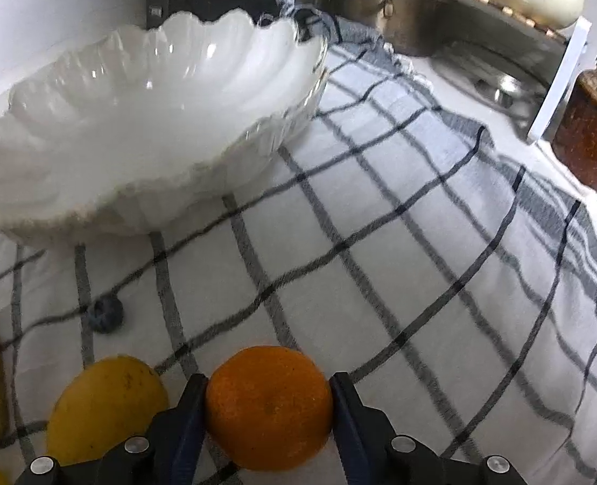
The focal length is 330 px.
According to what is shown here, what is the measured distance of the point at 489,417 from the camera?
0.442 ft

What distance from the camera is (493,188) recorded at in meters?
0.21

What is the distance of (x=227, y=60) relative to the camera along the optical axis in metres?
0.27

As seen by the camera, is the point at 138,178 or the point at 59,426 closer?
the point at 59,426

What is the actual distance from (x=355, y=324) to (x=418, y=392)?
4.7cm

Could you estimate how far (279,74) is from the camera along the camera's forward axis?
0.24m

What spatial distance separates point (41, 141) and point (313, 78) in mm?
238

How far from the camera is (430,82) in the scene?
331mm

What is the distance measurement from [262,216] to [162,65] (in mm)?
210

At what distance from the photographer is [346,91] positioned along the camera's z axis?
301 mm

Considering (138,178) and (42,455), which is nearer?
(42,455)

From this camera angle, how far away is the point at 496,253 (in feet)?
0.65

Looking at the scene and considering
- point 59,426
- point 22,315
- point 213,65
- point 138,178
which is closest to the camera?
point 59,426

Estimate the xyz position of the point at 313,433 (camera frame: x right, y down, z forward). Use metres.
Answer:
(0.006, 0.059, 0.092)

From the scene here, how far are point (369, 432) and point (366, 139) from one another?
22.4 cm

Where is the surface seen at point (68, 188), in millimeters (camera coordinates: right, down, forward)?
(-167, -47, 201)

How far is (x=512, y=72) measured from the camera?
356mm

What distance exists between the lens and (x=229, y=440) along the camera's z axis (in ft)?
0.29

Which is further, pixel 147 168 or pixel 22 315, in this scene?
pixel 147 168

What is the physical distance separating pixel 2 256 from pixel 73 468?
0.686ft

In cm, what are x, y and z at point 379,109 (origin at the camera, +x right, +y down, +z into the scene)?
(7.3, -12.1, 27.7)

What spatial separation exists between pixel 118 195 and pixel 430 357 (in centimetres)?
16.1

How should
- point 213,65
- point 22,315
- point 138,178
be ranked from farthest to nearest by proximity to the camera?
point 213,65
point 138,178
point 22,315
